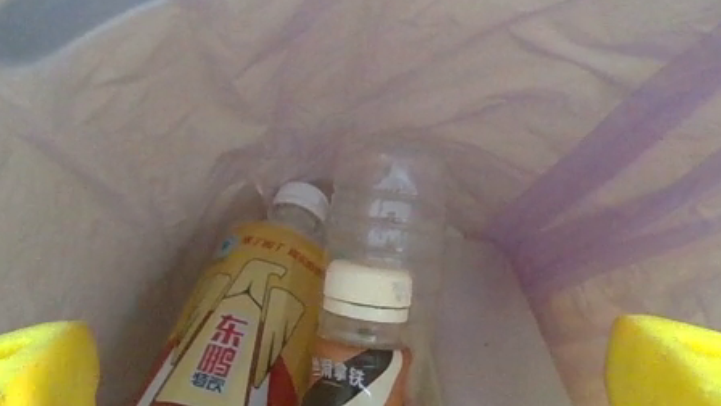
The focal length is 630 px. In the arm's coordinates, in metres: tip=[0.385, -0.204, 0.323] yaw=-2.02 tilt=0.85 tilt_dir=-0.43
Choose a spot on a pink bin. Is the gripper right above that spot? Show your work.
Pink bin: pixel (493, 52)
Spot straight below the gripper: (356, 372)
Error right in the image ~ 0.044 m
Error up in the image ~ 0.093 m
Image right, in the arm's axes = (cos(yaw), sin(yaw)) = (cos(-2.02), sin(-2.02)) = (-0.434, -0.901)
Image up, in the arm's axes = (-sin(yaw), cos(yaw)) = (0.901, -0.434)
Move = error right * image right + error up * image up = 0.044 * (-0.434, -0.901) + 0.093 * (0.901, -0.434) = (0.065, -0.080) m
Target = tip + move = (0.385, -0.204) + (0.065, -0.080) = (0.450, -0.284) m
Distance to move = sqrt(0.065**2 + (-0.080)**2) = 0.103 m
Lined up (within 0.02 m)? 0.103 >= 0.02, so no
